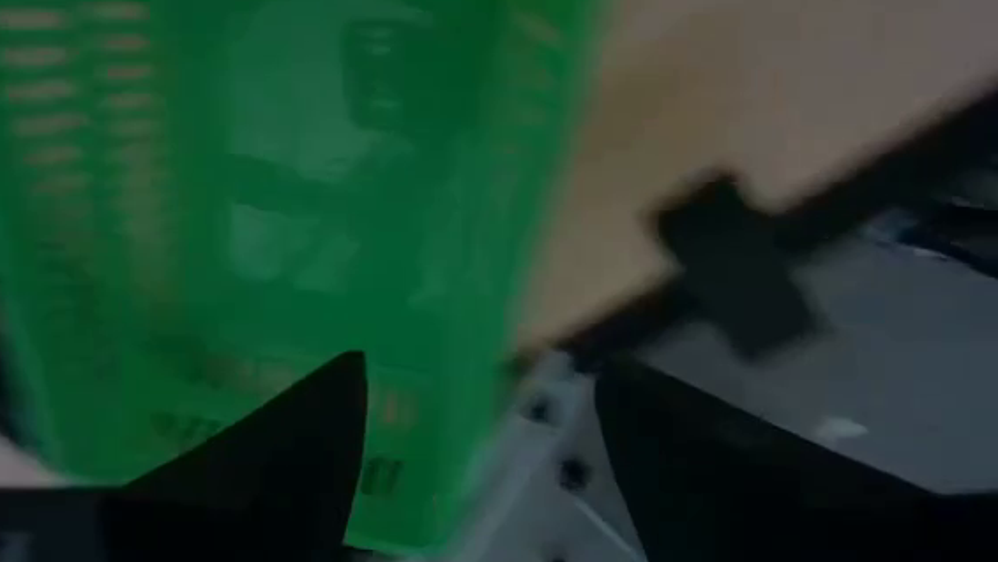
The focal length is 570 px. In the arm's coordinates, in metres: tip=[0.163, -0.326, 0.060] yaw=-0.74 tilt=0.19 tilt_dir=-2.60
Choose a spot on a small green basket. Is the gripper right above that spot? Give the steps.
Small green basket: pixel (258, 221)
Spot straight below the gripper: (484, 222)
Gap right in the image: about -0.072 m
Gap up in the image: about -0.003 m
Image right, in the arm's axes = (cos(yaw), sin(yaw)) = (cos(-0.74), sin(-0.74)) = (0.738, -0.674)
Image up, in the arm's axes = (-sin(yaw), cos(yaw)) = (0.674, 0.738)
Move = gap right * image right + gap up * image up = -0.072 * (0.738, -0.674) + (-0.003) * (0.674, 0.738) = (-0.055, 0.046) m
Goal = tip + move = (0.163, -0.326) + (-0.055, 0.046) = (0.108, -0.280) m
Length of the move = sqrt((-0.055)^2 + 0.046^2) = 0.072 m
Lined up (within 0.02 m)? 0.072 >= 0.02, so no
